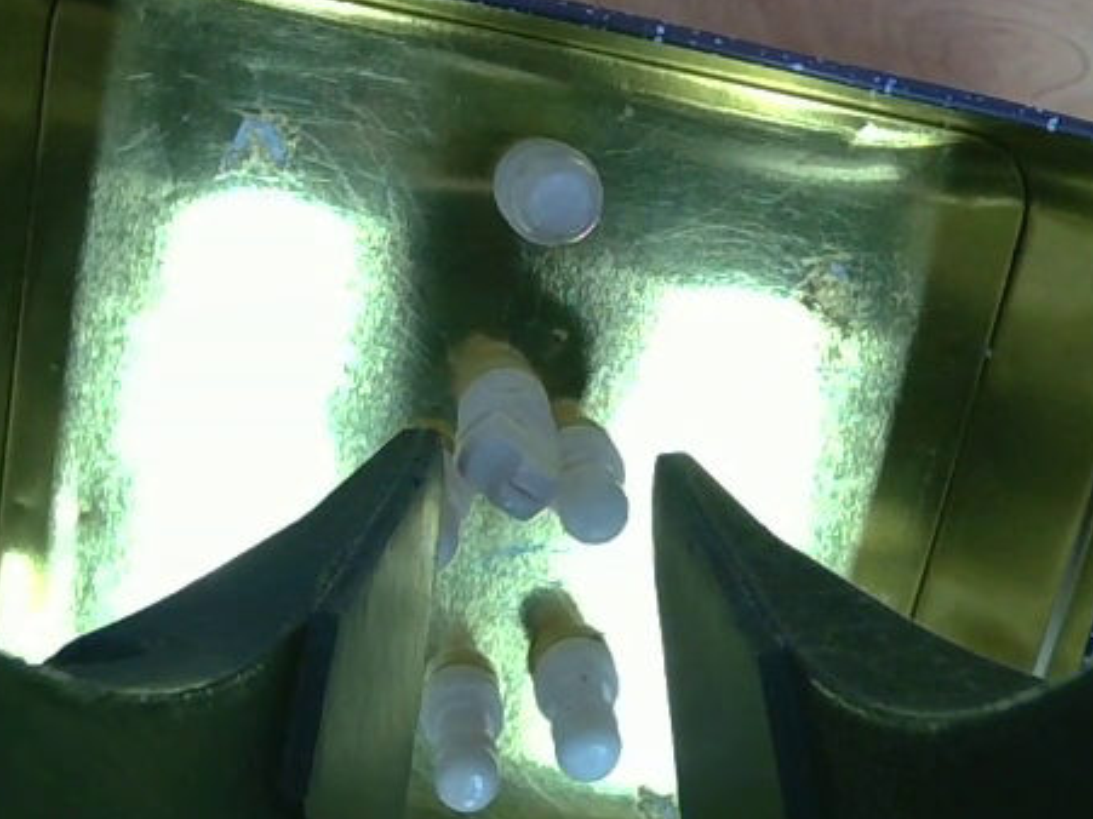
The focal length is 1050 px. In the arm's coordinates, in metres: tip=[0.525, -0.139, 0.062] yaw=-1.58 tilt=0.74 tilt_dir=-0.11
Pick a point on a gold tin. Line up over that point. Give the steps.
Gold tin: at (866, 308)
Going straight down, the gripper lands at: (541, 462)
Error right in the picture ≈ 0.062 m
Error up in the picture ≈ 0.019 m
Picture right, in the arm's axes = (cos(yaw), sin(yaw)) = (cos(-1.58), sin(-1.58)) = (-0.009, -1.000)
Picture up, in the arm's axes = (-sin(yaw), cos(yaw)) = (1.000, -0.009)
Move = error right · picture right + error up · picture up = 0.062 · (-0.009, -1.000) + 0.019 · (1.000, -0.009) = (0.018, -0.062) m
New position = tip + move = (0.525, -0.139) + (0.018, -0.062) = (0.543, -0.201) m
Length of the move = √(0.018² + (-0.062)²) = 0.065 m
Lined up before moving (within 0.02 m)? 0.065 ≥ 0.02, so no
